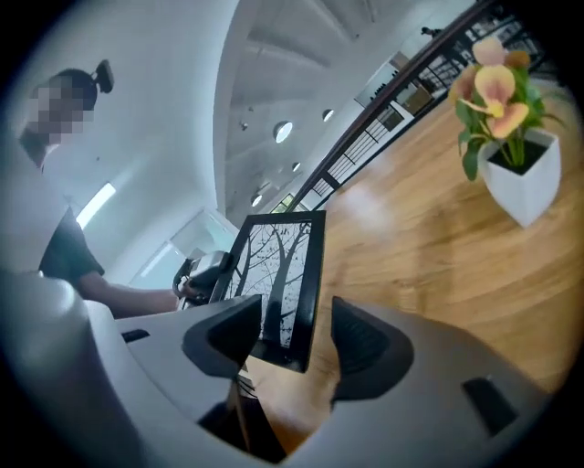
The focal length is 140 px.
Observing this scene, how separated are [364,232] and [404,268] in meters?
0.154

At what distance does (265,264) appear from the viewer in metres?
0.133

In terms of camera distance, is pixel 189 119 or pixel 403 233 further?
pixel 189 119

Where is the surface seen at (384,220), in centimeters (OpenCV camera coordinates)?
(19.0, -1.9, 25.8)

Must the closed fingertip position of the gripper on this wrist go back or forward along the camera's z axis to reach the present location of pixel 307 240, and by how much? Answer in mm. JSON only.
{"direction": "forward", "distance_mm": 26}

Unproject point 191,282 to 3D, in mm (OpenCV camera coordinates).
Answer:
(-155, 80, 173)

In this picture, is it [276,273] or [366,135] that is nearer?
[276,273]

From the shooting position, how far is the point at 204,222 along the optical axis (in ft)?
9.107

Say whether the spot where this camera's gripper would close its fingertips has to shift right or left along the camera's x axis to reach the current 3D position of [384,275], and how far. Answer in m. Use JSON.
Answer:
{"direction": "right", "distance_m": 0.139}

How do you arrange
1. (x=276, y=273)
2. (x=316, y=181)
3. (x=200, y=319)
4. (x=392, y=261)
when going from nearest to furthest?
(x=200, y=319) < (x=276, y=273) < (x=392, y=261) < (x=316, y=181)

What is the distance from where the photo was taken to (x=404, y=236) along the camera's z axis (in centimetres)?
18.4

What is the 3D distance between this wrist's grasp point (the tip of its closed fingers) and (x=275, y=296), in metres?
0.011

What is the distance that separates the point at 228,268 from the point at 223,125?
176.4 cm

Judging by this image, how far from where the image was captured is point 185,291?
0.174 m

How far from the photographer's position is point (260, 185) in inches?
206.38

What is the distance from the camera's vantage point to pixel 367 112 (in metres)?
0.571

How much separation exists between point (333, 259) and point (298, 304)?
0.254 metres

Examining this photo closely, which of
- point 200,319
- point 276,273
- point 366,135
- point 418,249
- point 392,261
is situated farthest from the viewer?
point 366,135

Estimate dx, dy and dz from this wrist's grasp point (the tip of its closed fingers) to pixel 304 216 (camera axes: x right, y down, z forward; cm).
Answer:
(1.9, -6.8, 4.4)

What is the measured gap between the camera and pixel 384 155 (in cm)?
53.0

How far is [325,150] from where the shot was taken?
549.9cm

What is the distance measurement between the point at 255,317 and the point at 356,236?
0.977 feet

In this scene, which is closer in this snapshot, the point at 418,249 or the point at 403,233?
the point at 418,249

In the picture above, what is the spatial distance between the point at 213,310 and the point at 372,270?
222mm

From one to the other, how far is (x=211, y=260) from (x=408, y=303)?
0.232 metres

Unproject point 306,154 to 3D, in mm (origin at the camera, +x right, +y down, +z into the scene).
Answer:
(566, -3441, 5770)

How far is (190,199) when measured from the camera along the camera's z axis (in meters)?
2.363
